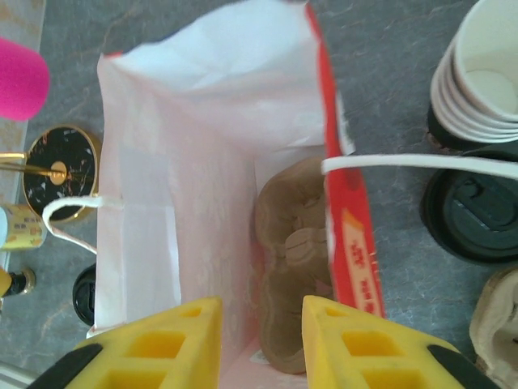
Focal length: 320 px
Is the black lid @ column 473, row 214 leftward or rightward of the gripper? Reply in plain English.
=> The black lid @ column 473, row 214? right.
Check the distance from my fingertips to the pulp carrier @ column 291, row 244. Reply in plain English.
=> Around 8.7 in to the pulp carrier @ column 291, row 244.
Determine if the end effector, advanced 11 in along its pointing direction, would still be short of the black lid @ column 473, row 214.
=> No
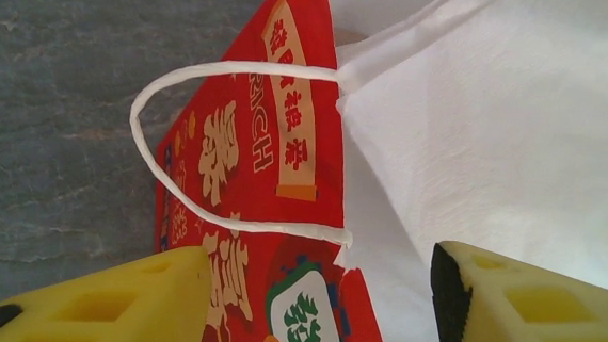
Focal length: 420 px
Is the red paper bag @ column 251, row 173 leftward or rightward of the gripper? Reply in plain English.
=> The red paper bag @ column 251, row 173? left.
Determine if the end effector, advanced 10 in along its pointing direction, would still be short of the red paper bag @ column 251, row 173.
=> No
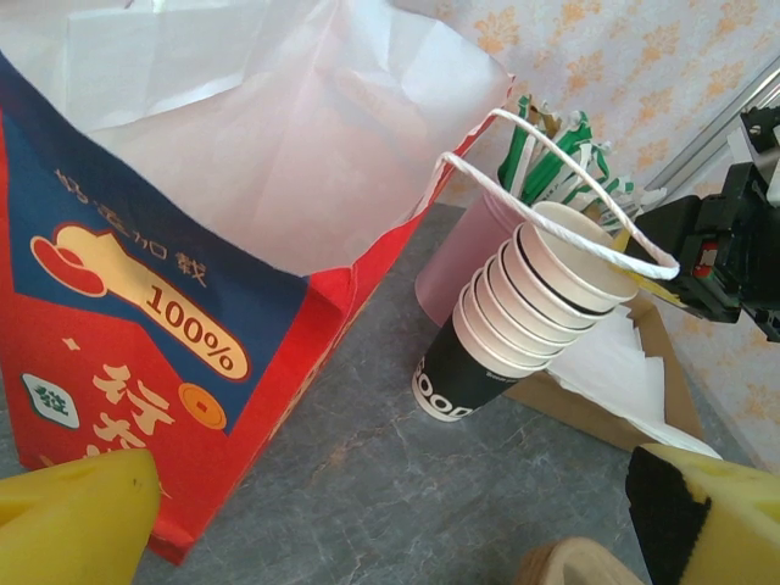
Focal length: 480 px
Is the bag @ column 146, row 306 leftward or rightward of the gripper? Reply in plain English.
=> The bag @ column 146, row 306? left.
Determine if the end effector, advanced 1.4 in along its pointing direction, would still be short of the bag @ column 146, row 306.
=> Yes
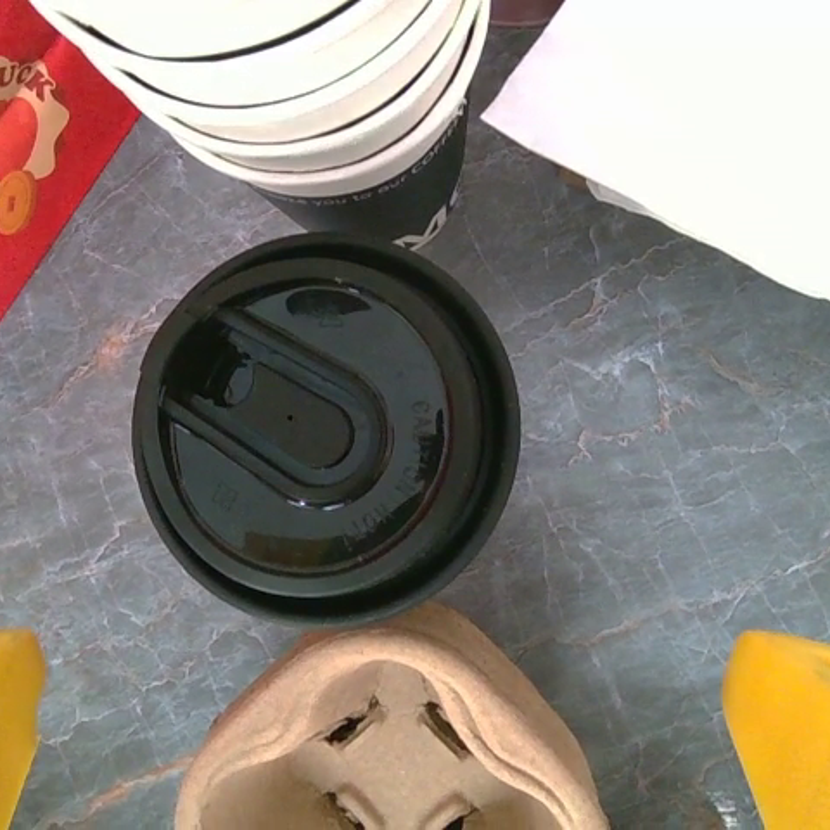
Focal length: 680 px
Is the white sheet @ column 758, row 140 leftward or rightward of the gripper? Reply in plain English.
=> The white sheet @ column 758, row 140? right.
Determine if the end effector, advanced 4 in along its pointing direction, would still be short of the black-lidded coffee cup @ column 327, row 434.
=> No
